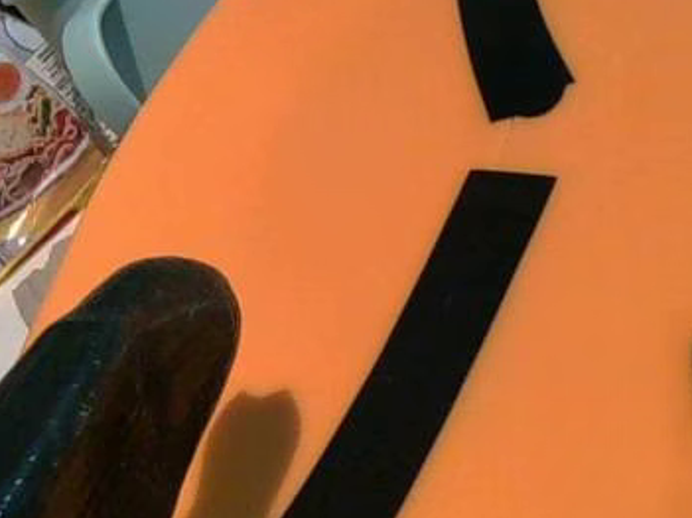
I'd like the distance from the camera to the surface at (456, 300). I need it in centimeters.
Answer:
12.6
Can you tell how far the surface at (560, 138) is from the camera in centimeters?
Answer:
13.5
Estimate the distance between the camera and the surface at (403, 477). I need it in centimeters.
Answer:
11.2
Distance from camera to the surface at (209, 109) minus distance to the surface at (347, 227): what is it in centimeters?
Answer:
4.4
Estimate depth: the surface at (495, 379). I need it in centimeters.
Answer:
11.5
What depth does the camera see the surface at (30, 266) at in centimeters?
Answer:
31.2
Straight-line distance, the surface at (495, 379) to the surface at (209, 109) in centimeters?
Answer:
10.9
